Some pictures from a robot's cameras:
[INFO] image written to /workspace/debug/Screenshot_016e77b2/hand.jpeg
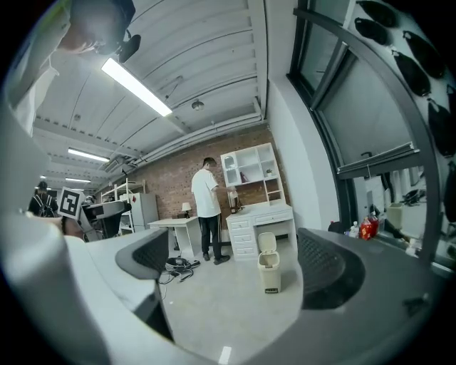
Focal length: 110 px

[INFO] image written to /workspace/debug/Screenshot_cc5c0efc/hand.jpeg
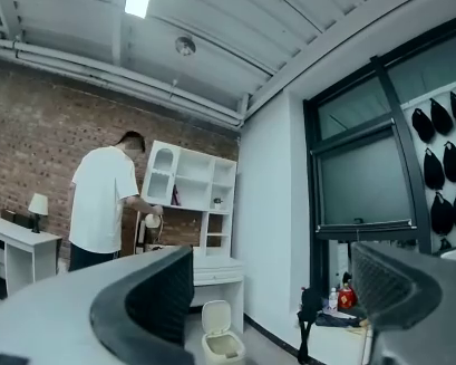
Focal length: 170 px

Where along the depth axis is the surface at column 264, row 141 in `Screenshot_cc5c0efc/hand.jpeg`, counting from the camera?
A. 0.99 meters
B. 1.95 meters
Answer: B. 1.95 meters
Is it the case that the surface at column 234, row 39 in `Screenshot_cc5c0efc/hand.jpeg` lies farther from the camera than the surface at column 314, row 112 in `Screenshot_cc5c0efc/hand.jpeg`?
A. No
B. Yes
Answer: A. No
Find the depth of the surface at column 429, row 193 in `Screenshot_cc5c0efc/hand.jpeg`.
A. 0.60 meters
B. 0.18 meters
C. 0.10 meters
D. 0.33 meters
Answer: A. 0.60 meters
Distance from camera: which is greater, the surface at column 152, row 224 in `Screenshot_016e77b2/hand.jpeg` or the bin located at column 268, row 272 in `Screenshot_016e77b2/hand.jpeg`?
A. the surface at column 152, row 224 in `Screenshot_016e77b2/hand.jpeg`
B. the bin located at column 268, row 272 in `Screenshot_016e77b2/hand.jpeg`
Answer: A. the surface at column 152, row 224 in `Screenshot_016e77b2/hand.jpeg`
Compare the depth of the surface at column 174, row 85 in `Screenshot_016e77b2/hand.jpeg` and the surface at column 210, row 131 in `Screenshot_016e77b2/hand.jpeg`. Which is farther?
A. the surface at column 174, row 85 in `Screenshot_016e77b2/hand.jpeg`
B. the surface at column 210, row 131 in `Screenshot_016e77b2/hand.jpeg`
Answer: B. the surface at column 210, row 131 in `Screenshot_016e77b2/hand.jpeg`
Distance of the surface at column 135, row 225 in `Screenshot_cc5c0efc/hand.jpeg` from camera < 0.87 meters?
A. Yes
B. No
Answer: B. No
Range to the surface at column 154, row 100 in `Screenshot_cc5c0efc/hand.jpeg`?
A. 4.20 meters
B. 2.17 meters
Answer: B. 2.17 meters
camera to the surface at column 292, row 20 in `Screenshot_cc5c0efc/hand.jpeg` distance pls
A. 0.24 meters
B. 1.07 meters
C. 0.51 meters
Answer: B. 1.07 meters
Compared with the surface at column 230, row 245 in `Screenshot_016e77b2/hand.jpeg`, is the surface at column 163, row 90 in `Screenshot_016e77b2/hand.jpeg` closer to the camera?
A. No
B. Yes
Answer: B. Yes
